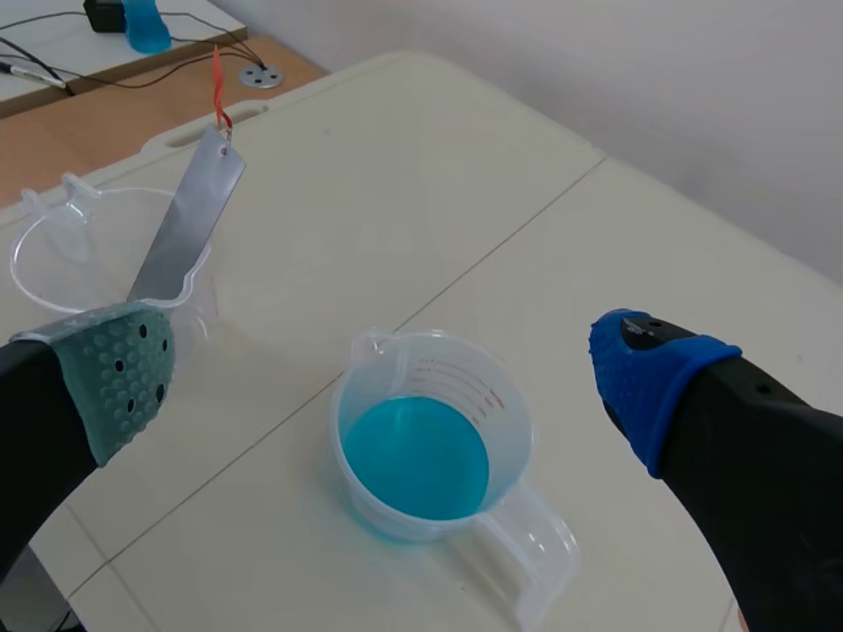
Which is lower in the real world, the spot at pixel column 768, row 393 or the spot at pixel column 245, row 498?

spot at pixel column 245, row 498

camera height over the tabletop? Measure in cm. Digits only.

29.0

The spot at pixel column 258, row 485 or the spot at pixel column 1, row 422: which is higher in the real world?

spot at pixel column 1, row 422

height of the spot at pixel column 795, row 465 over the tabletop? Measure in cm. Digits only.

23.2

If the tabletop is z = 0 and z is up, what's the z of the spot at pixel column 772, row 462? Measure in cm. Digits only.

22.8

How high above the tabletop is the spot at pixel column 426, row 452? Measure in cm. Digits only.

1.7

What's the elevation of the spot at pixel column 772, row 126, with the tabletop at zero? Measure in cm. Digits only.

2.9

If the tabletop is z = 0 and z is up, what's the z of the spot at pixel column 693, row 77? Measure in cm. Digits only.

3.9

